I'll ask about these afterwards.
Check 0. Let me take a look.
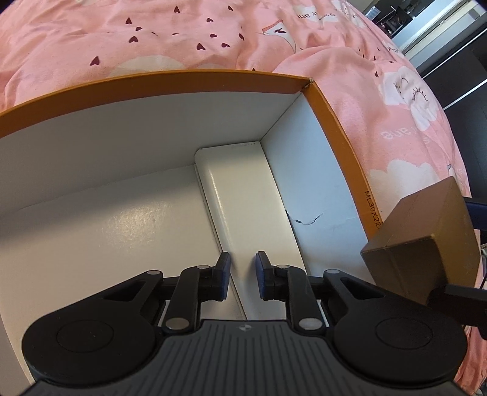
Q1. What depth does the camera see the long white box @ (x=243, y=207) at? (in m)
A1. 0.182

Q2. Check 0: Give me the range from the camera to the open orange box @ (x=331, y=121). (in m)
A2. 0.137

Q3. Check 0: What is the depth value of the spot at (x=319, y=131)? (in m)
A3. 0.147

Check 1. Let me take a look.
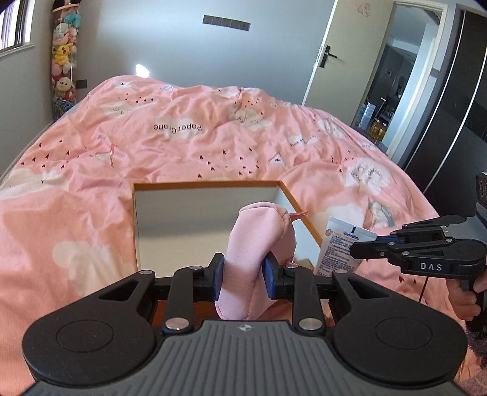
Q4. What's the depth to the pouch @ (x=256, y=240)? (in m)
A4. 0.138

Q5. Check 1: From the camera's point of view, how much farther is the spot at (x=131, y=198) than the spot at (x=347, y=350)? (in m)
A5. 0.371

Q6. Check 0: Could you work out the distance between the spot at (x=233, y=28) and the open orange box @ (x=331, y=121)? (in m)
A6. 0.240

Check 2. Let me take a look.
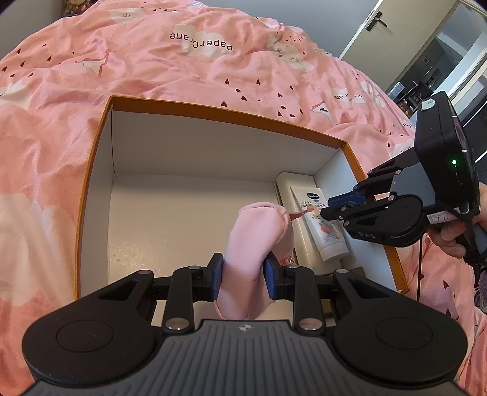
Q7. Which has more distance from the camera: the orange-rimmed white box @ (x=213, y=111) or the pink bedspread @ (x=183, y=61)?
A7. pink bedspread

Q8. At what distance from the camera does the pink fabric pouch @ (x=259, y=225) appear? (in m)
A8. 0.142

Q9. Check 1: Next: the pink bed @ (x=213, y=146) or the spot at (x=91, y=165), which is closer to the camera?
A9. spot at (x=91, y=165)

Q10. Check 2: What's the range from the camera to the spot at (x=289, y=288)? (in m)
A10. 0.101

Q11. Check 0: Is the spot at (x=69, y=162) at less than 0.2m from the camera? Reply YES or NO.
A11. YES.

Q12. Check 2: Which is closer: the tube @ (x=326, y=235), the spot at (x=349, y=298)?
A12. spot at (x=349, y=298)

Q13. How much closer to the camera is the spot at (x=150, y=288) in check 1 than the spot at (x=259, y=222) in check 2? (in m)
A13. 0.058

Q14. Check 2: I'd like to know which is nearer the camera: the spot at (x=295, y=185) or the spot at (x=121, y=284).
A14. spot at (x=121, y=284)

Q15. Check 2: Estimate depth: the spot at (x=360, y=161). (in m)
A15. 0.385

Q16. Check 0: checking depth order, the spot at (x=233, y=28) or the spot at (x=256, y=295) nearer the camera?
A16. spot at (x=256, y=295)

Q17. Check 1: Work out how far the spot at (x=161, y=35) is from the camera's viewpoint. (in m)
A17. 1.541

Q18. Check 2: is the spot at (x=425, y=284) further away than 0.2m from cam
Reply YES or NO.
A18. YES.

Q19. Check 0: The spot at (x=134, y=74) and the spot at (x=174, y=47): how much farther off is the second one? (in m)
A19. 0.106

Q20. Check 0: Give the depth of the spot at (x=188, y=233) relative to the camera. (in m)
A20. 0.188

